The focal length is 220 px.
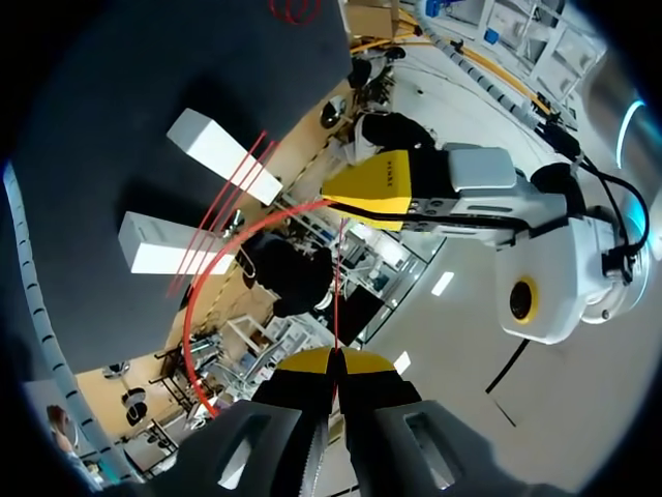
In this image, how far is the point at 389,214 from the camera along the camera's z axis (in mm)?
121

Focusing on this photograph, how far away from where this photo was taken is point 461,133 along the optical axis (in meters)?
2.187

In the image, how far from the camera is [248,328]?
3639mm

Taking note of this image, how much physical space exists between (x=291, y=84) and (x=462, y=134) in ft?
9.057

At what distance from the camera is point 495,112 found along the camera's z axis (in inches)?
57.24

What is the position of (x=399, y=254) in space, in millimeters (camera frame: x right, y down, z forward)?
(1722, 22, 5789)

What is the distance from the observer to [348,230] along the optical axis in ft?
6.645

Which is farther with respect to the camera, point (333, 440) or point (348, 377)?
point (333, 440)

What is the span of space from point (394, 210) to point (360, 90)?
7.947ft

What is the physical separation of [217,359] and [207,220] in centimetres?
263.6

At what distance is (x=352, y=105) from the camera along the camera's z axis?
193.0 centimetres

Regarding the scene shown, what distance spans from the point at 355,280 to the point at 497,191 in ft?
10.119

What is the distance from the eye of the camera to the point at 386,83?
6.225 feet

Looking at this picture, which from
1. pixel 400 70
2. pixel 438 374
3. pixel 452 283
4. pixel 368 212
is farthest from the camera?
pixel 452 283

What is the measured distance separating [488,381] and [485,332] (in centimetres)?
70.6

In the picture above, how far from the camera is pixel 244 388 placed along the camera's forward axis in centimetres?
223.0

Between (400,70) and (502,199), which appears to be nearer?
(502,199)

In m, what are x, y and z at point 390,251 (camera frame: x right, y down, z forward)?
(1.457, -0.062, 5.795)

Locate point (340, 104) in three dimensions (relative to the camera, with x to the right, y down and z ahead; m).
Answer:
(0.041, -1.450, 1.766)

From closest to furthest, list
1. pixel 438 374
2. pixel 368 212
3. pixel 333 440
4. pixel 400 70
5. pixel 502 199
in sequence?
pixel 502 199 → pixel 368 212 → pixel 400 70 → pixel 438 374 → pixel 333 440

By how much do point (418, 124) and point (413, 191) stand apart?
6.252 feet

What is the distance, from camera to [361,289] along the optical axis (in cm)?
229.6
